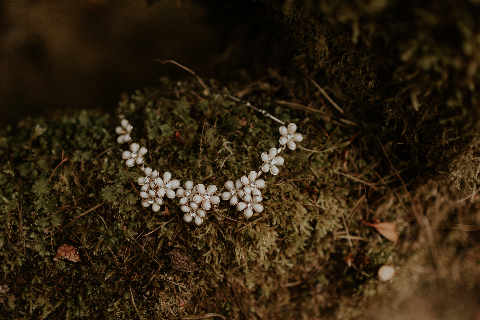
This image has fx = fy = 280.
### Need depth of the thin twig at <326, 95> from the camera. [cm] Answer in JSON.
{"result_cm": 26.6}

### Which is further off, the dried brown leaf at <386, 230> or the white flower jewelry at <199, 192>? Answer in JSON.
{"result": "dried brown leaf"}

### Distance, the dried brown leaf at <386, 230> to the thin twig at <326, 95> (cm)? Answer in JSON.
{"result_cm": 13.8}

